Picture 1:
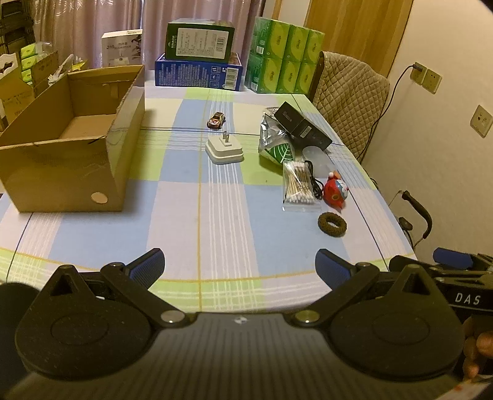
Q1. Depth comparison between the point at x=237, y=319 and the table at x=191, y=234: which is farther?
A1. The table at x=191, y=234

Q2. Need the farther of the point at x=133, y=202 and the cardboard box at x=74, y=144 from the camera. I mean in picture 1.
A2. The point at x=133, y=202

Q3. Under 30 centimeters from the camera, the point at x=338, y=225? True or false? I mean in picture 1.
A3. False

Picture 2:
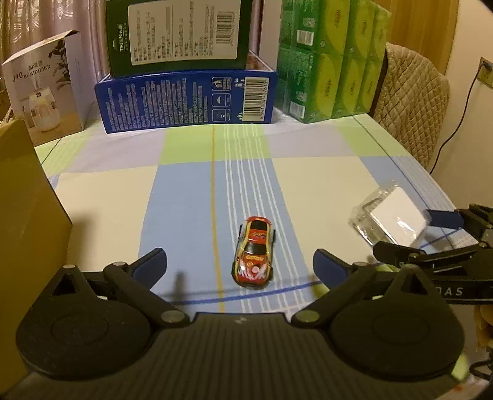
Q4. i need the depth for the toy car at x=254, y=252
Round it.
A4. 18 centimeters

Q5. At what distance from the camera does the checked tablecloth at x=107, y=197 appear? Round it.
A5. 23 centimeters

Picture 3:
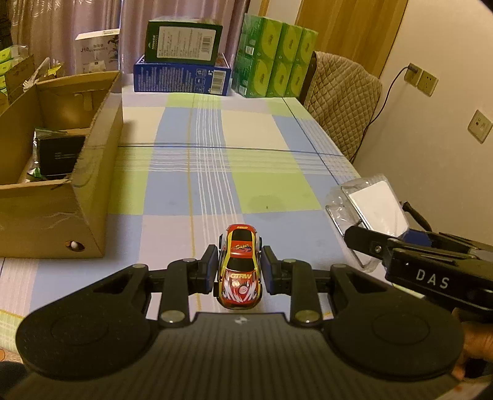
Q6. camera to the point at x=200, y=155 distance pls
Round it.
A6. 43 centimeters

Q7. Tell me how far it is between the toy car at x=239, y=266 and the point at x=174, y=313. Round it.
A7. 8 centimeters

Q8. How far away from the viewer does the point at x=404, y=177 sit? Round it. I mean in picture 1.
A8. 84 centimeters

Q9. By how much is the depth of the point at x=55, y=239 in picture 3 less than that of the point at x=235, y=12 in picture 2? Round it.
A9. 4 centimeters

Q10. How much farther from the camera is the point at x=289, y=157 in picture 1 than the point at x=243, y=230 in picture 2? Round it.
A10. 24 centimeters

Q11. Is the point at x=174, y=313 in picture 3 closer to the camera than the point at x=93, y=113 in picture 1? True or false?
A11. True

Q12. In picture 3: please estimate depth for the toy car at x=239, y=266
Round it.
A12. 13 centimeters

